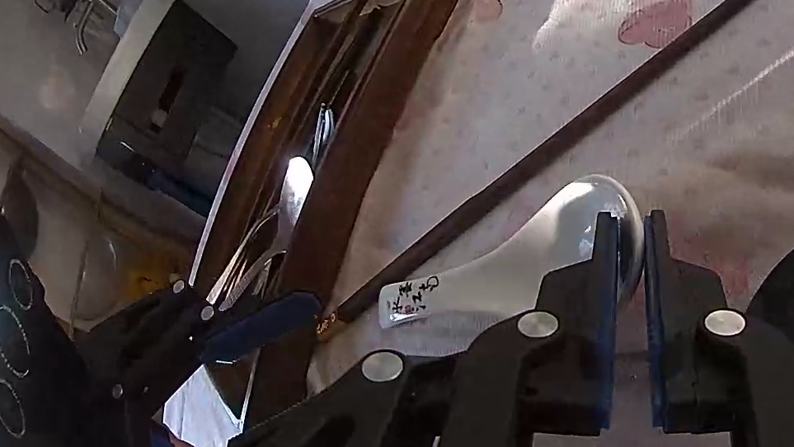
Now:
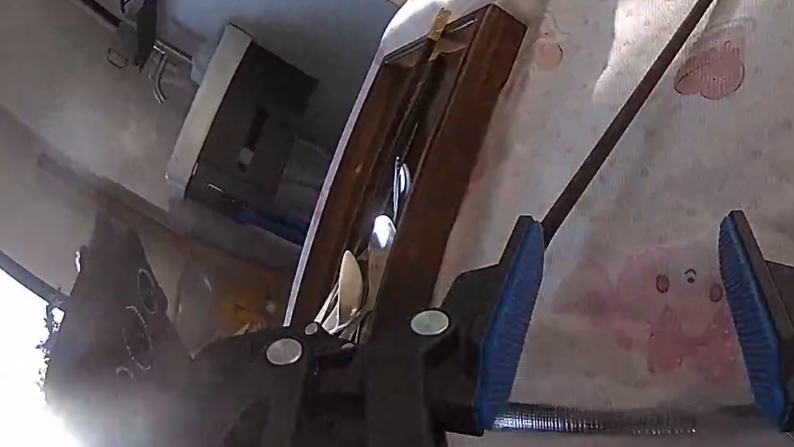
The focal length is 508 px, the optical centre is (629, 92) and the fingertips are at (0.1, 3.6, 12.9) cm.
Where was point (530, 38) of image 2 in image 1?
out of view
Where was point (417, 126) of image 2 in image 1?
[346, 74]
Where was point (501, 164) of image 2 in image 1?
[430, 112]
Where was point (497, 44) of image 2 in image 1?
out of view
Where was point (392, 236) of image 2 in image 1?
[308, 186]
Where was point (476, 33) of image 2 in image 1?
out of view
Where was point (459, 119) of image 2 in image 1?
[388, 70]
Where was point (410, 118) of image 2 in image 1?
[338, 67]
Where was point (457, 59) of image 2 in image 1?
[391, 11]
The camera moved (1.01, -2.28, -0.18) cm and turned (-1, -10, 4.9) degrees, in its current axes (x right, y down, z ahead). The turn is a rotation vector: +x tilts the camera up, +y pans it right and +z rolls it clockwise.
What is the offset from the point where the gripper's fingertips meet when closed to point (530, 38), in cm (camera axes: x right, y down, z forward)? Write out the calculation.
In image 1: out of view, so can't triangulate
Depth by eye ≈ 28.0 cm
Right of the camera = (x - centre x) × depth / focal length = (530 - 629) × 28.0 / 508 = -5.5 cm
Down from the camera = (y - centre y) × depth / focal length = (38 - 92) × 28.0 / 508 = -3.0 cm
Offset = (right, down, depth) - fingertips = (-5.5, -3.0, 28.0) - (0.1, 3.6, 12.9) = (-5.6, -6.6, 15.1) cm
Would closing now pinch that exact spot? no
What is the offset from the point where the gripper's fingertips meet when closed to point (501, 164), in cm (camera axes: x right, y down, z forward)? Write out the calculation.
In image 1: (430, 112)
Lens distortion: small
With the camera's turn undone = (430, 112) rotated by (1, 10, -4.9) degrees = (529, 115)
Parallax in y = 115 - 164 = -49 px
Pixels from centre = 115 - 92 = 23 px
Depth = (focal length × move down - pixels from centre × move ahead) / parallax = (508 × (-2.28) - 23 × (-0.18)) / (-49) = (-1158.24 - (-4.14)) / (-49) = -1154.1 / (-49) = 23.6 cm
Right of the camera = (x - centre x) × depth / focal length = (501 - 629) × 23.6 / 508 = -5.9 cm
Down from the camera = (y - centre y) × depth / focal length = (164 - 92) × 23.6 / 508 = 3.3 cm
Offset = (right, down, depth) - fingertips = (-5.9, 3.3, 23.6) - (0.1, 3.6, 12.9) = (-6.0, -0.3, 10.7) cm
Would closing now pinch that exact spot? no
